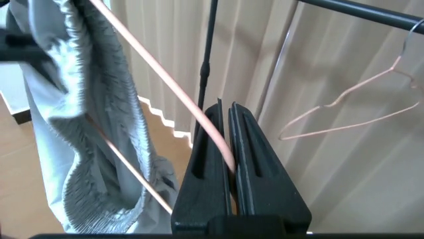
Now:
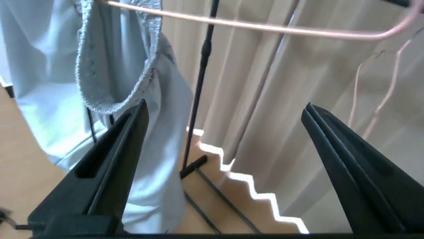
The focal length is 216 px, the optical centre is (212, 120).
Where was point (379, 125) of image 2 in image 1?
[382, 136]
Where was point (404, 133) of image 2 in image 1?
[408, 143]
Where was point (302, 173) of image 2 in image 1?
[309, 186]
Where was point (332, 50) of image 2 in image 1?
[328, 65]
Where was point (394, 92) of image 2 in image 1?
[394, 103]
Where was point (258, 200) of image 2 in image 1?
hidden
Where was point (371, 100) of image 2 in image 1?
[371, 111]
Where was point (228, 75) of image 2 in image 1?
[228, 91]
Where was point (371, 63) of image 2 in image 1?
[368, 76]
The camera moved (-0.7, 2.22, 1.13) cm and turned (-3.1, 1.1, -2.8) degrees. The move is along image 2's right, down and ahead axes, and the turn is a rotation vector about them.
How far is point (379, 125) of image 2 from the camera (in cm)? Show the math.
Match in image 1: (382, 136)
Lens distortion: small
Corrected for the turn = (382, 136) rotated by (3.1, -1.1, 2.8) degrees = (374, 132)
Shift in y = 132 - 125 = 7 px, too small to triangulate
Depth by eye ≈ 69.2 cm
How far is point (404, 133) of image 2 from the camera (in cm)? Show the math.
Match in image 1: (408, 143)
Lens distortion: small
Corrected for the turn = (408, 143) rotated by (3.1, -1.1, 2.8) degrees = (399, 140)
Shift in y = 140 - 133 = 7 px, too small to triangulate
Depth by eye ≈ 65.8 cm
